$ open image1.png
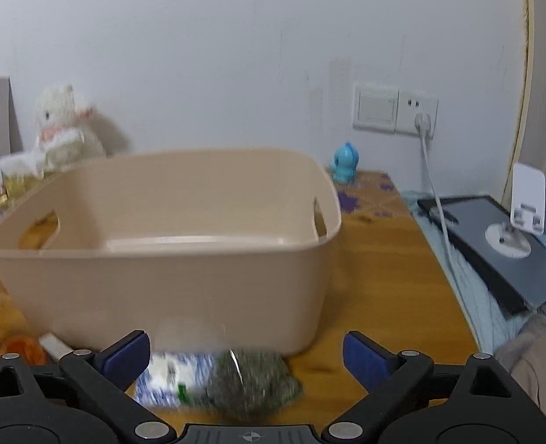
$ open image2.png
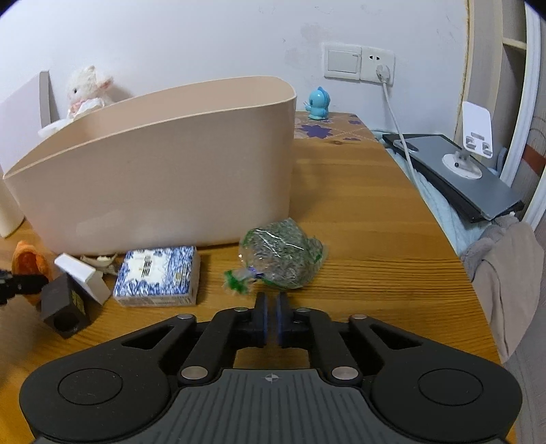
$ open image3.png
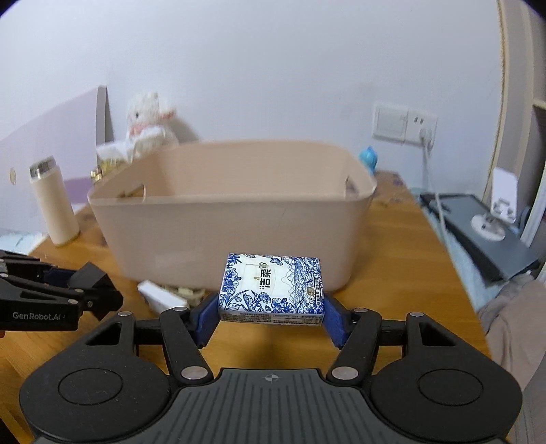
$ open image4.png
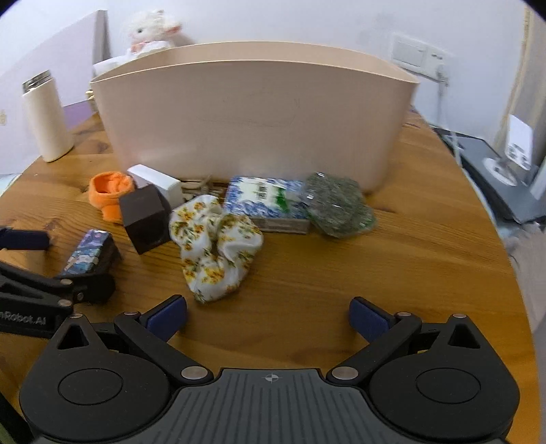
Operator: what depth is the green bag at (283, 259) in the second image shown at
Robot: About 14.5 cm.
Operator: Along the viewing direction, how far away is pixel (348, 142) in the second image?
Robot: About 38.9 cm.
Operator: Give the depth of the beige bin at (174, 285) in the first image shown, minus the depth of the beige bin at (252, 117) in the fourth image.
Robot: 2.7 cm.
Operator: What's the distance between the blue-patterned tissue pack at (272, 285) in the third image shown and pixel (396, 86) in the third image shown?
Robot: About 60.2 cm.
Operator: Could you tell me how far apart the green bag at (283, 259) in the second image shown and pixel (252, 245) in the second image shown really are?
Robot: About 2.1 cm.
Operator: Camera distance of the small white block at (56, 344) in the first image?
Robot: About 21.4 cm.
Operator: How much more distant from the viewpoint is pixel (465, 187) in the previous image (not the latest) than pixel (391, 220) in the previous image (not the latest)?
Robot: About 18.3 cm.
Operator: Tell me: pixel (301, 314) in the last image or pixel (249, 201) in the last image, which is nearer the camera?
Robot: Pixel (301, 314) in the last image.
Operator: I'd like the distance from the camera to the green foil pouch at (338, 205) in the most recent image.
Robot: About 18.0 cm.
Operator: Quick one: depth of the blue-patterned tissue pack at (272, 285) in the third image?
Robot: About 13.6 cm.
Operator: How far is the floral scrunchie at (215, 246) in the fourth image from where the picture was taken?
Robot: About 15.7 cm.
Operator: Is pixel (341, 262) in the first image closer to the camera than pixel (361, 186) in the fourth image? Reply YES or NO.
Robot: NO.
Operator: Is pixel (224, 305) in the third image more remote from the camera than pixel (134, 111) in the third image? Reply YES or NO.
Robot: NO.
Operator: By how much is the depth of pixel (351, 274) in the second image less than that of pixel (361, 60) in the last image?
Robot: 7.1 cm.
